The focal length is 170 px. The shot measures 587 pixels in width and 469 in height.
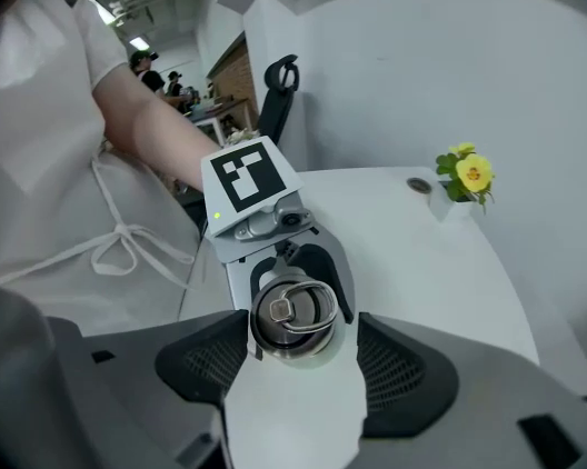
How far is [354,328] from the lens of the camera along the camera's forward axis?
0.20 m

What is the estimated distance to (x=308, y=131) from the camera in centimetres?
101.7

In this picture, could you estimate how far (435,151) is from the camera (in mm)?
411

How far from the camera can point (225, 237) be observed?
15.7 centimetres

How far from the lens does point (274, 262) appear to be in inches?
6.75

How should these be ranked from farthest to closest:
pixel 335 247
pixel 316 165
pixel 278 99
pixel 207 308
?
pixel 316 165
pixel 278 99
pixel 207 308
pixel 335 247

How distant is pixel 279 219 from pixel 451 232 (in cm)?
34.3

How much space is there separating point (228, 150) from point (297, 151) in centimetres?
115.4

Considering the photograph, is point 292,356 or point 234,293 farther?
point 234,293

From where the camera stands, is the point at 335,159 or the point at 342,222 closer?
the point at 342,222

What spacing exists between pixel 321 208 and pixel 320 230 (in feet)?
0.57

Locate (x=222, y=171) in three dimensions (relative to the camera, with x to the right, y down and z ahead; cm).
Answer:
(-6.0, -5.2, 13.1)

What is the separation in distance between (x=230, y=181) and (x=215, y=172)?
1.5 centimetres

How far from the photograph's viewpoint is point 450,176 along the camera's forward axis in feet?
0.69

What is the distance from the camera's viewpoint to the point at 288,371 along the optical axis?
17.8 cm

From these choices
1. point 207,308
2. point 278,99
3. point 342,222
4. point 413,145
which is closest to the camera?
point 207,308

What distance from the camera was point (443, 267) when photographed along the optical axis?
0.22 metres

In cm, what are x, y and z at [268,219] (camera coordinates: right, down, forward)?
(-2.3, -1.4, 15.6)

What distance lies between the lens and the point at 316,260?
0.19 metres

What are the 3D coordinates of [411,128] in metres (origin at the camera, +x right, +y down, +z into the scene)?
(0.407, -0.373, 0.444)

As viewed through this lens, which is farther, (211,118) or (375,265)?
(211,118)

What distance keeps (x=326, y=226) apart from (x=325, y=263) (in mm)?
145

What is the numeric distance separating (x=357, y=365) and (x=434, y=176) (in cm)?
49.6
